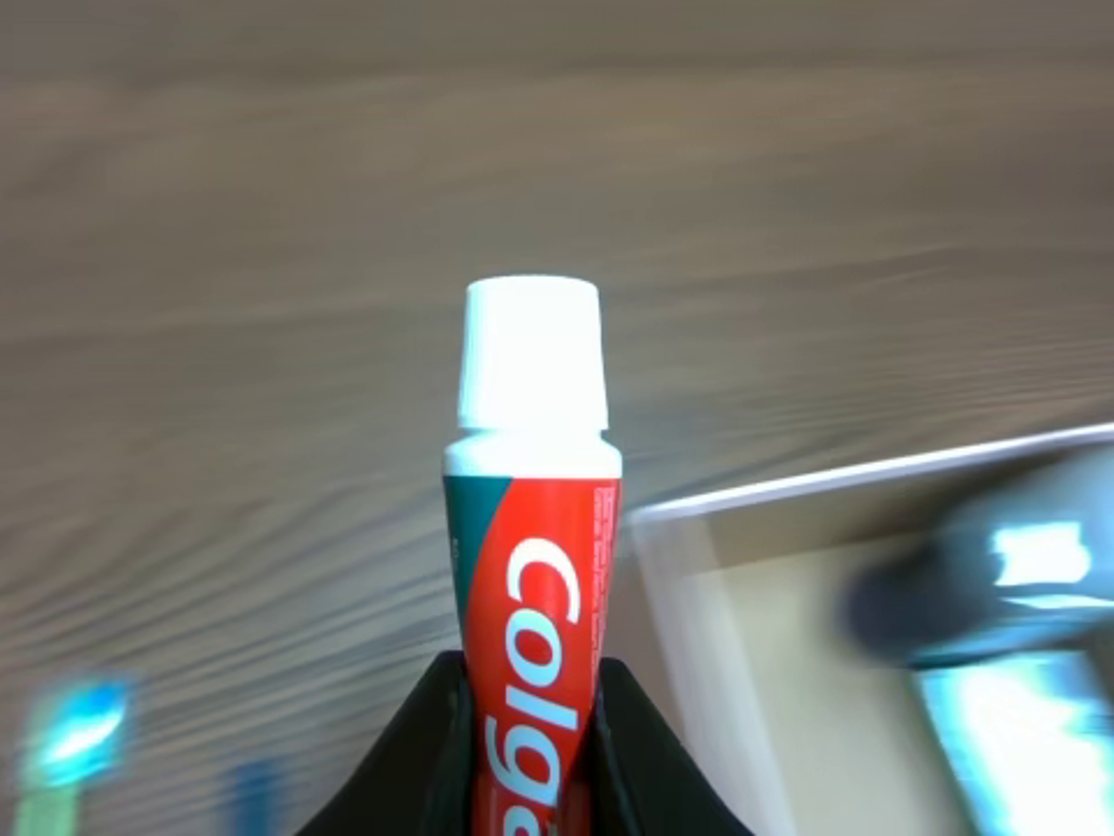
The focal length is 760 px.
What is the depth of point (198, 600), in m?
0.284
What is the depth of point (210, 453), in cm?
31.1
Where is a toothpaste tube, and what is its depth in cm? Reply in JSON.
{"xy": [530, 465], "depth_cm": 7.9}
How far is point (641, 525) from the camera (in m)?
0.319
